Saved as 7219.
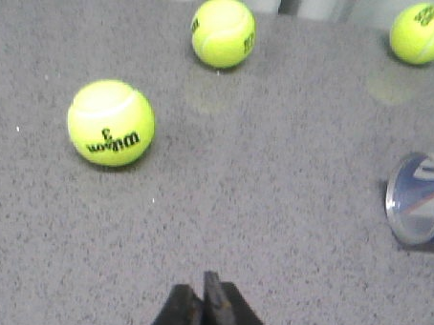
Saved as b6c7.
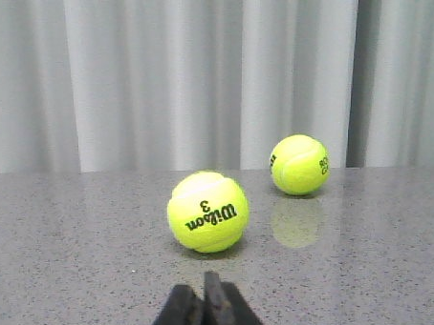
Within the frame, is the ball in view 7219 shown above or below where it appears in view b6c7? Above.
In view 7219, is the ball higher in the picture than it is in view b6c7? Yes.
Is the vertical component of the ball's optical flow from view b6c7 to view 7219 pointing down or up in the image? Up.
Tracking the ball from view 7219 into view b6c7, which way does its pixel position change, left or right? Right.
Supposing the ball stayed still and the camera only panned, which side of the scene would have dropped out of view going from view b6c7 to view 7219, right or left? Left.
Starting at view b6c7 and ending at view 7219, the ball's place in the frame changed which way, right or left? Left.
